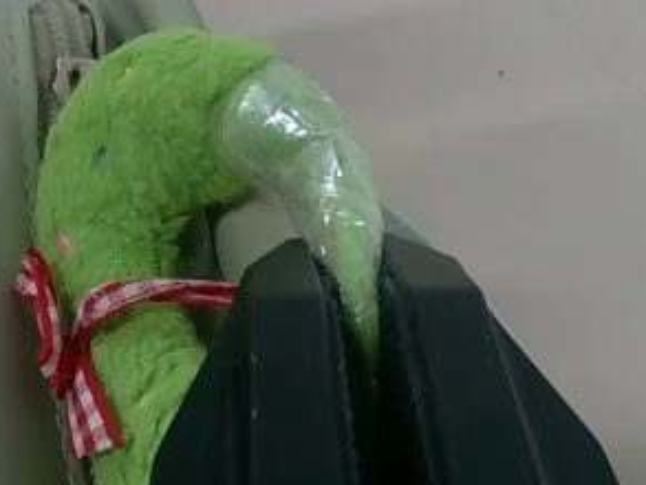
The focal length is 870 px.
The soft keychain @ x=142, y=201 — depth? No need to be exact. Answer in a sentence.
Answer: From the viewpoint of this photo, the soft keychain @ x=142, y=201 is 4 in away.
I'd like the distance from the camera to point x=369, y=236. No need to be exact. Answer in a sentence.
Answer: The distance between the camera and point x=369, y=236 comes out to 3 in.
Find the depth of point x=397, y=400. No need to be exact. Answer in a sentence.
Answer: The distance from the camera to point x=397, y=400 is 3 in.
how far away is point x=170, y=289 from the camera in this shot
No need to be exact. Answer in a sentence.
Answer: The distance between the lens and point x=170, y=289 is 4 in.
